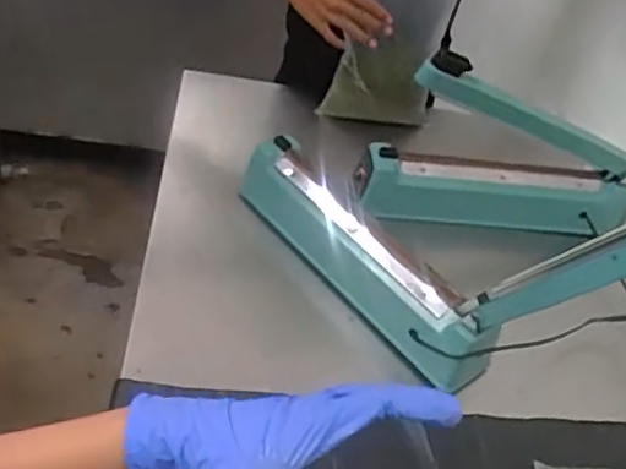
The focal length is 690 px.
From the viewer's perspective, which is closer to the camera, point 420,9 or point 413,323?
point 413,323

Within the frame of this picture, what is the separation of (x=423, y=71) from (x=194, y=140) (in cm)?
50.8

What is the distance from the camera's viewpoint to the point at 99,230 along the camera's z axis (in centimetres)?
203.5

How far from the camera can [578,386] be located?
0.91 meters

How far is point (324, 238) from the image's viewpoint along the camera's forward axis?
0.87 metres

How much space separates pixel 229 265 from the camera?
155.8 centimetres

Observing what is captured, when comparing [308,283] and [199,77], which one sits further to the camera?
[308,283]

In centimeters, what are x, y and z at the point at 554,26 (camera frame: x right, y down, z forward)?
(50.5, -43.5, 147.8)

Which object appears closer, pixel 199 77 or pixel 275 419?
pixel 275 419

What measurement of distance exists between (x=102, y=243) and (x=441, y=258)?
1229 mm

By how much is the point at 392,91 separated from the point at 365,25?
0.443 feet

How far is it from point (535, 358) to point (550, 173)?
278 mm

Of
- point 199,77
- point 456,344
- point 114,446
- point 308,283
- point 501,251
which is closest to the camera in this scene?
point 114,446

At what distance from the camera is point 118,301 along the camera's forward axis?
1858 mm

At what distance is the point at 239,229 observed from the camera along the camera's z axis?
56.47 inches

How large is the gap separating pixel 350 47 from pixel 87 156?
160.1cm

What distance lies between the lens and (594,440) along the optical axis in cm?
76.4

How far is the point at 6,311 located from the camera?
1.74 metres

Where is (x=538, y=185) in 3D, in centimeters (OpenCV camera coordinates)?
(32.6, -7.0, 100.9)

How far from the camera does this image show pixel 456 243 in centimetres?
104.1

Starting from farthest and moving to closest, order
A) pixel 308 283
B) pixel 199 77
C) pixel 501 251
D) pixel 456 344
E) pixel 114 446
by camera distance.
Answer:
1. pixel 308 283
2. pixel 199 77
3. pixel 501 251
4. pixel 456 344
5. pixel 114 446

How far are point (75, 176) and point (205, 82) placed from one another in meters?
1.28

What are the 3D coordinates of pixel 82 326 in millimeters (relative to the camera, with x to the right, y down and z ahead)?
(-587, 234, 1726)
